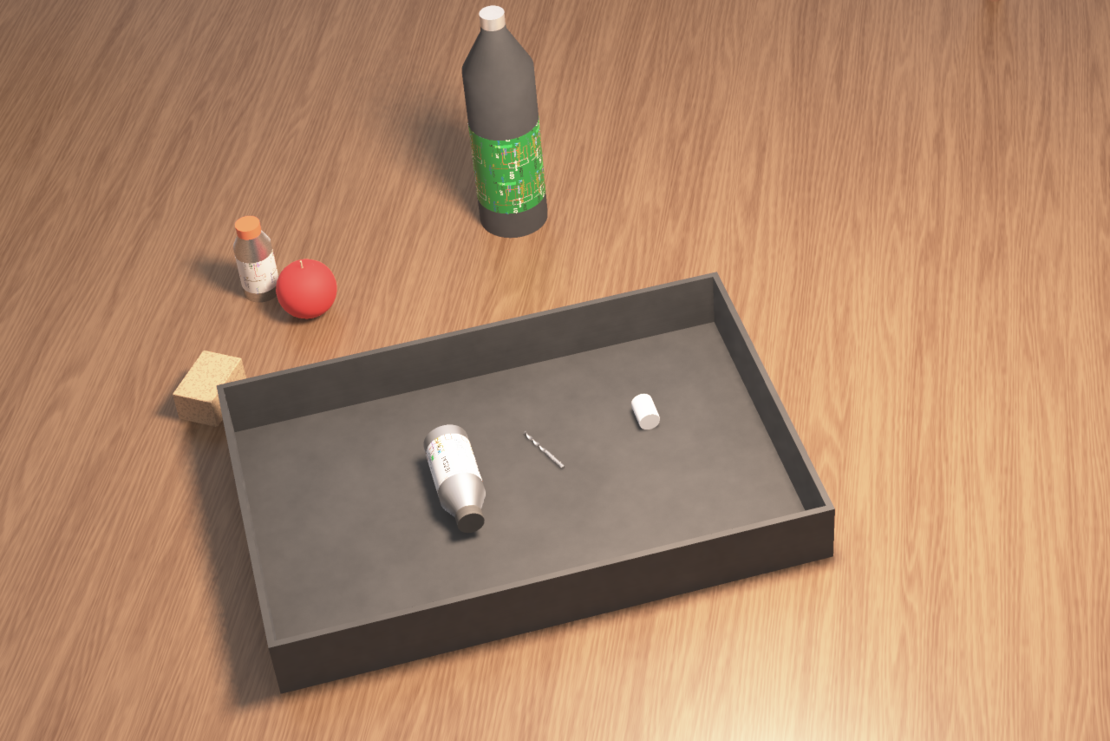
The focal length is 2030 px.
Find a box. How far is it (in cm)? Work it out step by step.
Position in the image: (203, 387)
Endpoints: (190, 420), (226, 355)
Apparent size = √((226 - 190)² + (420 - 355)²) = 74 px
Physical size ≈ 8.9 cm
Depth = focal length · physical size / apparent size = 2030 · 8.9 / 74 = 244.1 cm
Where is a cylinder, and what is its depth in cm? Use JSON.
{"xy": [645, 411], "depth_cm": 230.4}
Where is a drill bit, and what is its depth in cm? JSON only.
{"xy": [545, 451], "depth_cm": 229.6}
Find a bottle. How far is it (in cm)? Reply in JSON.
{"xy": [255, 260], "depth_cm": 248.6}
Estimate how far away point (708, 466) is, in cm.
226.8
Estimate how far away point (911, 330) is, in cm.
241.0
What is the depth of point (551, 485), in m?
2.264
